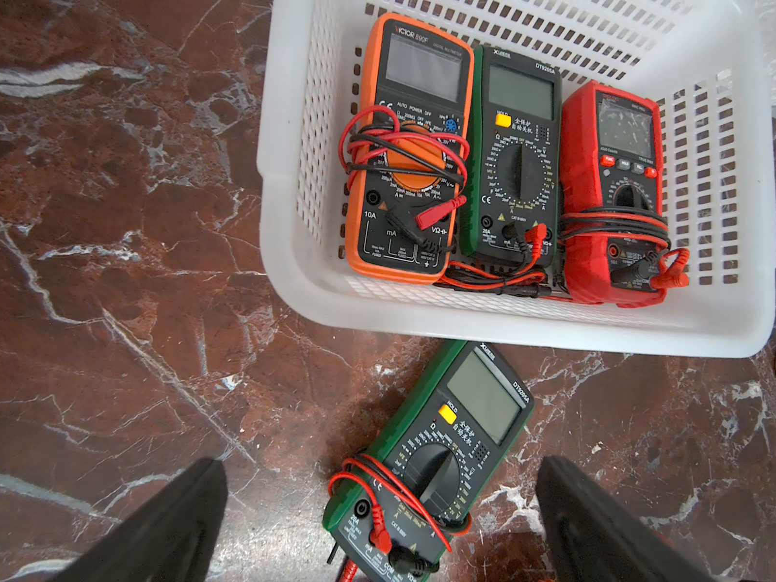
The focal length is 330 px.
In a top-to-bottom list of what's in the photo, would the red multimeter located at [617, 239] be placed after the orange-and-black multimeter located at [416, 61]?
yes
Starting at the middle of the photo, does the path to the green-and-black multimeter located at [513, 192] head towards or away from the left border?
away from
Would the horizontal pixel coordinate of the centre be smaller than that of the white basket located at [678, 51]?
yes
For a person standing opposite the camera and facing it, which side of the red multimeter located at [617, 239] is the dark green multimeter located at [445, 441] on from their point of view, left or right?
right
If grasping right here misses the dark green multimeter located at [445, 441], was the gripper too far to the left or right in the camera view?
left
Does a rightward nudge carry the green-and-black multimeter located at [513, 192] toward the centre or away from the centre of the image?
away from the centre
